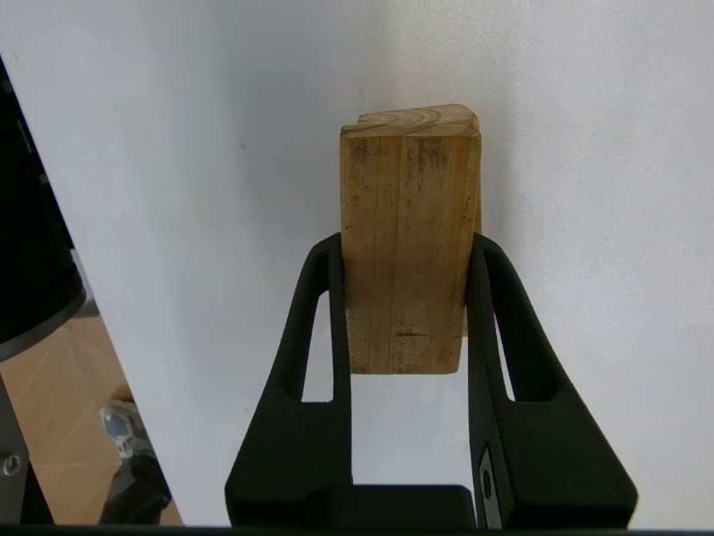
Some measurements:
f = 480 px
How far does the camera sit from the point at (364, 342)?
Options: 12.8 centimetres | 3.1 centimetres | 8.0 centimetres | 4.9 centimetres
12.8 centimetres
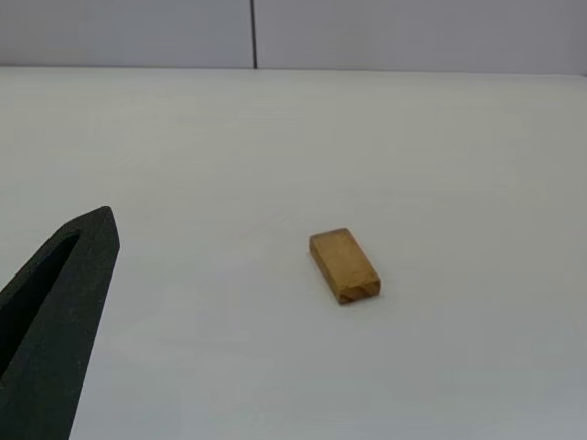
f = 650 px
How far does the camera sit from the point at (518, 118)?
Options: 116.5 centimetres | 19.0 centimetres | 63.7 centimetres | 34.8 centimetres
63.7 centimetres
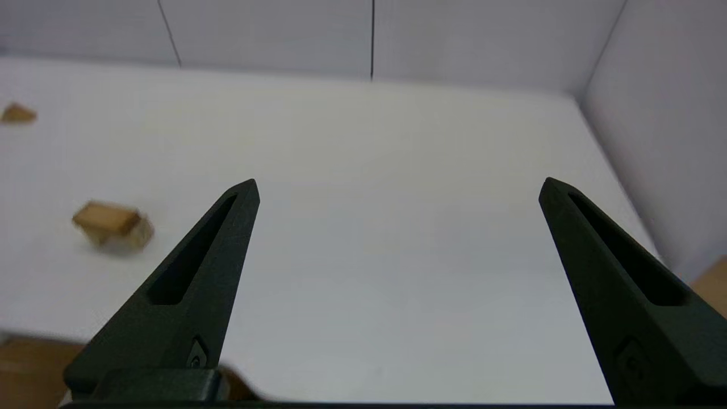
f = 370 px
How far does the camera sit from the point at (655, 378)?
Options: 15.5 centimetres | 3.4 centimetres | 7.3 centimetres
7.3 centimetres
